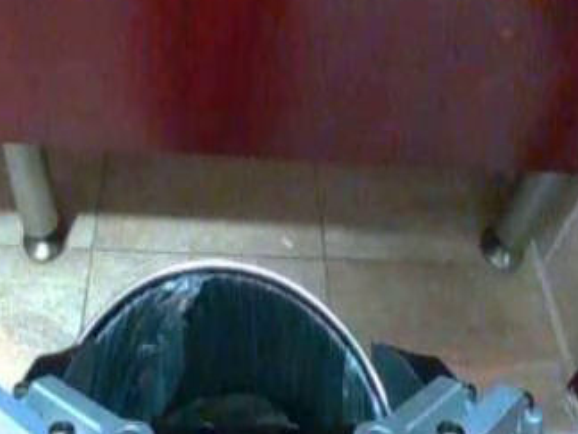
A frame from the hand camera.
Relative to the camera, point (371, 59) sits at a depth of 51 cm.
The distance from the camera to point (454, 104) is 55 cm.
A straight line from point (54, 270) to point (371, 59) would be 46 cm long.
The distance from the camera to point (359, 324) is 75 cm.
